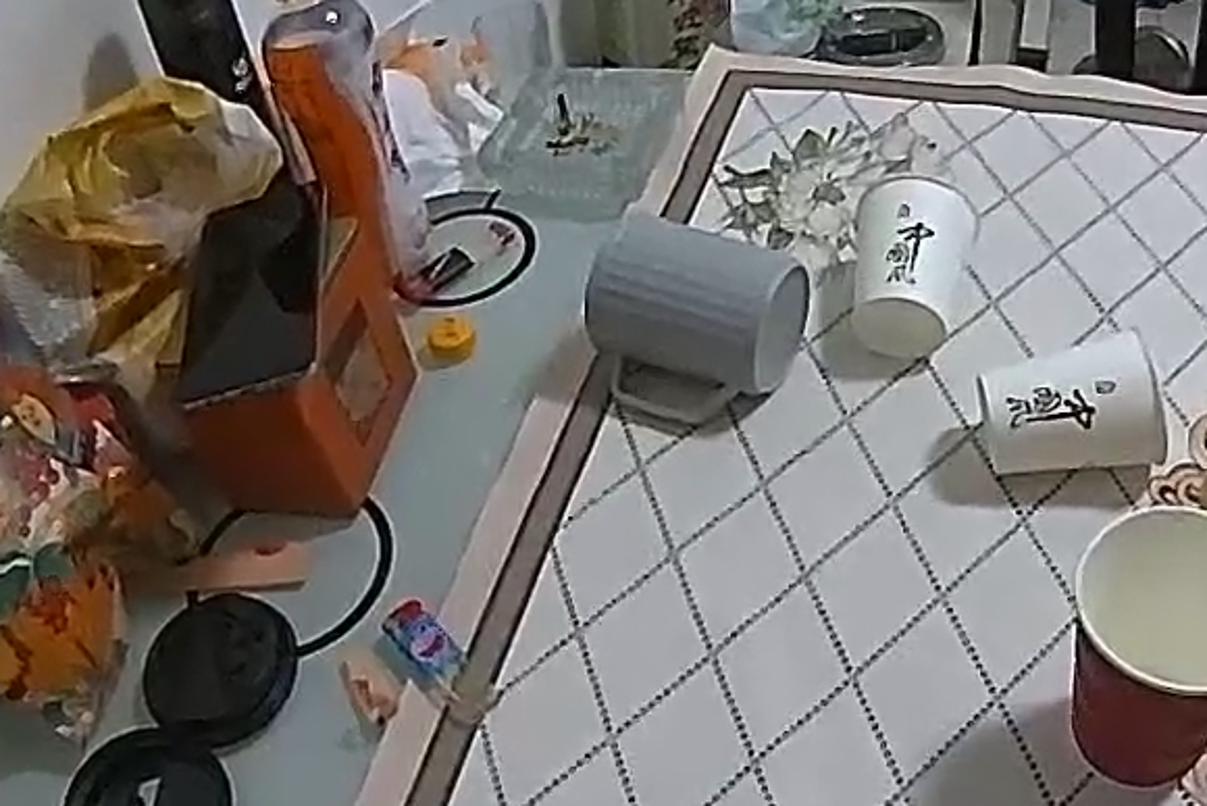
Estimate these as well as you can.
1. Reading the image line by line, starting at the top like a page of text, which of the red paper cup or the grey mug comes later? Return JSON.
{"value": "the red paper cup"}
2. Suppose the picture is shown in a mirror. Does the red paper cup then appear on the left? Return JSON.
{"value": "yes"}
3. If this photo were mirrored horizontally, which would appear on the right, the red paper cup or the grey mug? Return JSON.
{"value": "the grey mug"}
